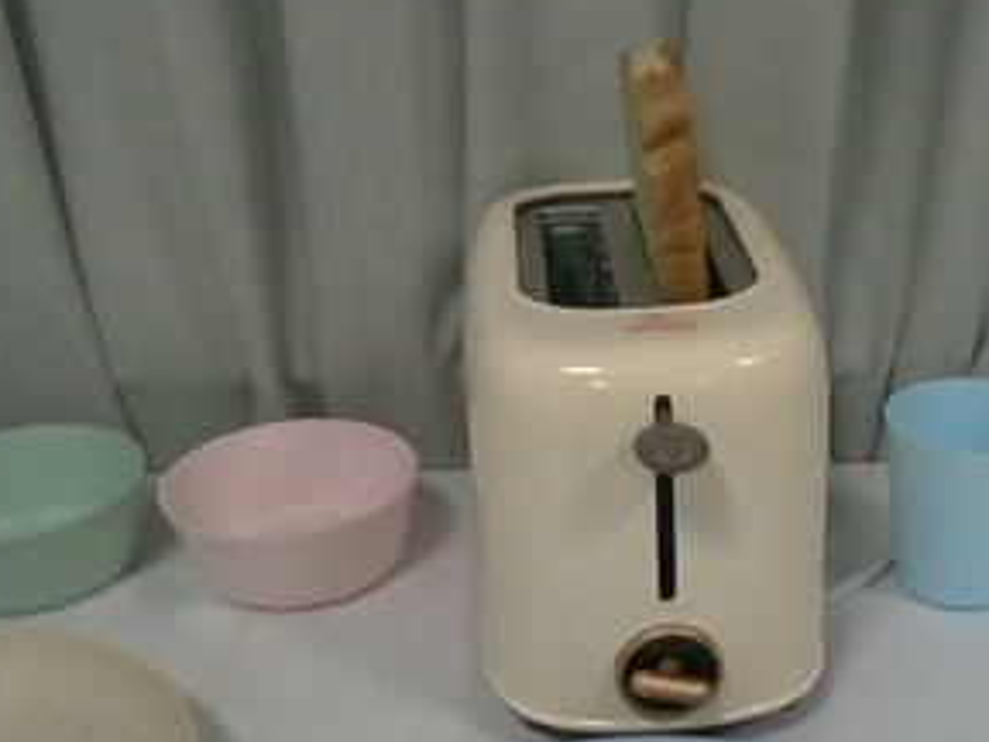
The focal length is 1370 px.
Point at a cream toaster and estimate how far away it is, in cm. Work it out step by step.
Location: (650, 431)
Endpoints: (472, 456), (825, 456)
Apparent size = 825 − 472 = 353 px
Real size ≈ 12.4 cm
Depth = focal length × real size / apparent size = 1370 × 12.4 / 353 = 48.1 cm
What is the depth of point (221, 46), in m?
0.58
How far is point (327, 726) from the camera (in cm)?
53.7
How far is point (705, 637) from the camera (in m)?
0.49
